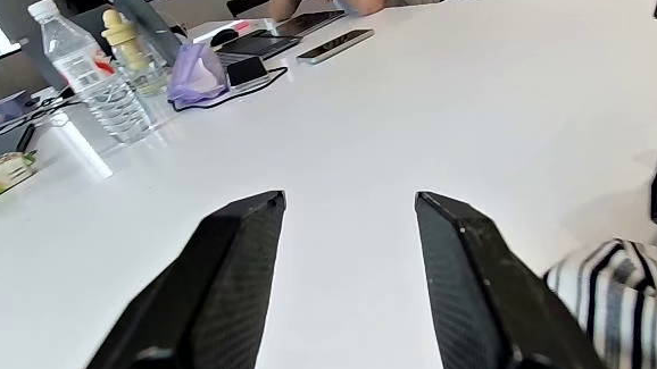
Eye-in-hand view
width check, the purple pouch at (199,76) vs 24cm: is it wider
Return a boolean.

False

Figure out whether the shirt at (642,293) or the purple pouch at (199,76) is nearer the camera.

When the purple pouch at (199,76) and the shirt at (642,293) are compared by distance to the camera, the closer is the shirt.

